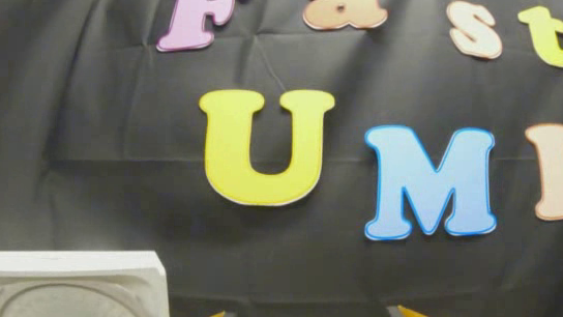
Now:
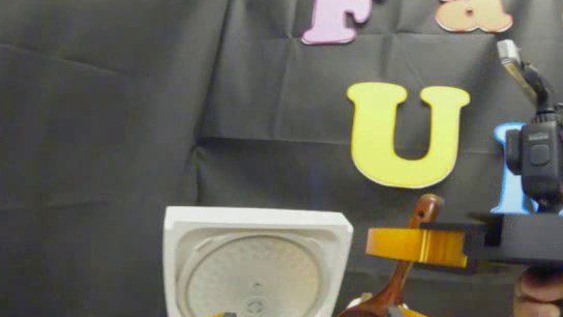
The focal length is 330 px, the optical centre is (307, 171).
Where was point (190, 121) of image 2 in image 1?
[39, 144]
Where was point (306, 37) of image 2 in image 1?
[162, 44]
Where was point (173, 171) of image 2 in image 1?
[22, 200]
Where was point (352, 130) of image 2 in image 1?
[205, 144]
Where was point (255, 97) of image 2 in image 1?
[105, 113]
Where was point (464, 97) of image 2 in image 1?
[328, 101]
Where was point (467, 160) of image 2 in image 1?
[334, 169]
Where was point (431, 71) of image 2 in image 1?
[293, 75]
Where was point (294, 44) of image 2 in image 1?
[148, 52]
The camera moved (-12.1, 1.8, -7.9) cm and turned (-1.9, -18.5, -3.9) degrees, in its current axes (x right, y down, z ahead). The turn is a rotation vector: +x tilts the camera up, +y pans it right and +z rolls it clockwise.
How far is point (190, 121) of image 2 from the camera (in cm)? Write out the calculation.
Same point in image 1: (39, 144)
Lens distortion: too large to triangulate
Depth by eye ≈ 107.8 cm
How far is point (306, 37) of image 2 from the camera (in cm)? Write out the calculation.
Same point in image 1: (162, 44)
Lens distortion: too large to triangulate
Depth by eye ≈ 109.3 cm
